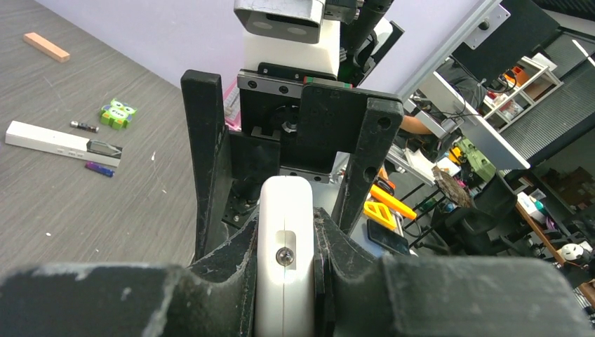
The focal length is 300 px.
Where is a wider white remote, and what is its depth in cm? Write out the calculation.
Pixel: (284, 281)
Endpoints: (258, 256), (313, 256)
Span in the image = 313 - 258 = 55 px
Physical span ≈ 1.6 cm
Distance = focal length × physical span / span in the image = 300 × 1.6 / 55 = 8.7 cm
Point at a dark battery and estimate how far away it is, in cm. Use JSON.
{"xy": [84, 127], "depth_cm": 55.0}
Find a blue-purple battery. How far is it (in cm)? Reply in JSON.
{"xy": [100, 168], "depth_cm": 51.1}
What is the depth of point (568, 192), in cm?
387.4
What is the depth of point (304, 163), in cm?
23.7
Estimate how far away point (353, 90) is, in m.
0.18
